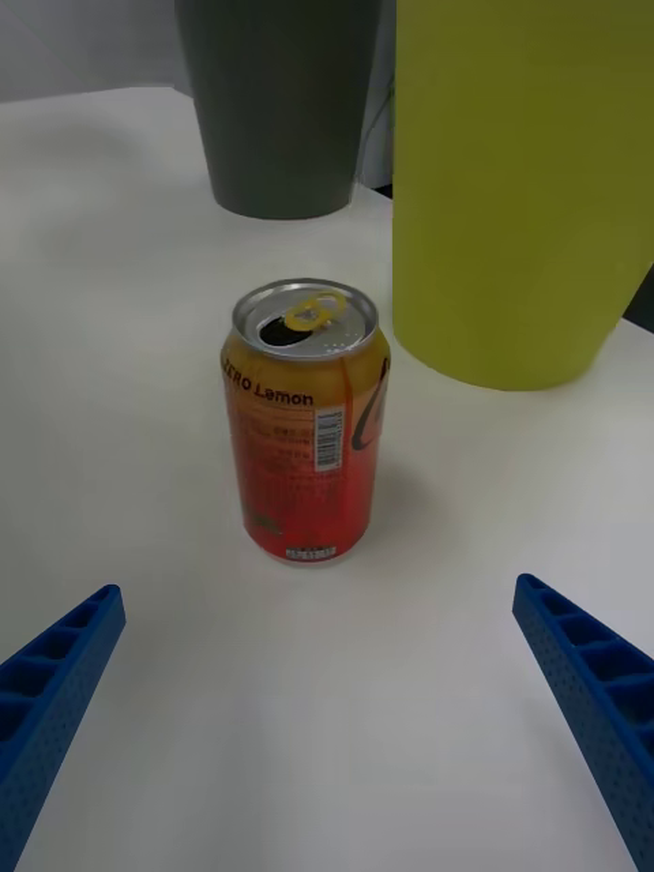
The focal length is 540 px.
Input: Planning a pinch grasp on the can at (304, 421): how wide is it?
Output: 0.062 metres
